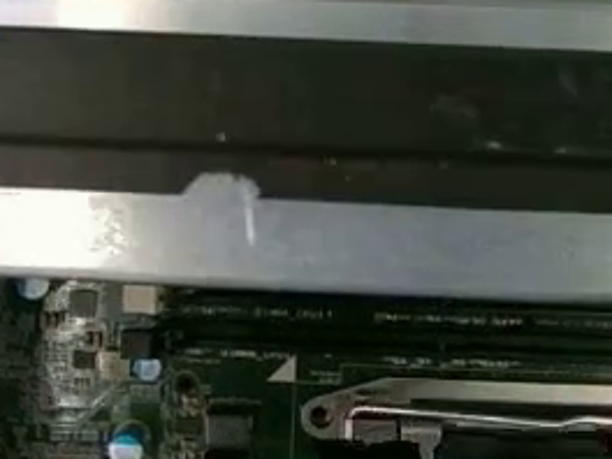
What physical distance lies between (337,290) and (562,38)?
7.76 inches

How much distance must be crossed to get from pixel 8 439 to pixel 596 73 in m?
0.19

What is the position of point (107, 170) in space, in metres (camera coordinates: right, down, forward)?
(-0.015, -0.004, 0.068)

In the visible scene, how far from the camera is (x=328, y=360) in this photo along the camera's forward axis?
221 mm

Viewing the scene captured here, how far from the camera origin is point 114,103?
67 mm

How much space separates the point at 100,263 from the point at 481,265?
2.8cm

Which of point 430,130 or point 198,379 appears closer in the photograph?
point 430,130

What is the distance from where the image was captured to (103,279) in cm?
7.0

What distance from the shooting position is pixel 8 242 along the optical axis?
0.227 ft

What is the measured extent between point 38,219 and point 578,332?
0.17 meters

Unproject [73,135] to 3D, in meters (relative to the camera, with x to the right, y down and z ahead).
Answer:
(-0.017, -0.007, 0.068)

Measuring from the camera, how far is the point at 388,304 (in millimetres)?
218

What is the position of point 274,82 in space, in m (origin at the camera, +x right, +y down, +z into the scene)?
(-0.002, -0.011, 0.066)

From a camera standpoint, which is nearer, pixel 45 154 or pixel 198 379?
pixel 45 154

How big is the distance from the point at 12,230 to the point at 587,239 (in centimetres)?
4.3

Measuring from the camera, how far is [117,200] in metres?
0.07

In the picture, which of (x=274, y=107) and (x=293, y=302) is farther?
(x=293, y=302)

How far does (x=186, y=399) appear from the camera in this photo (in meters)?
0.22

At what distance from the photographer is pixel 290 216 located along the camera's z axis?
6.8cm

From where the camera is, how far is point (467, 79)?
0.215ft
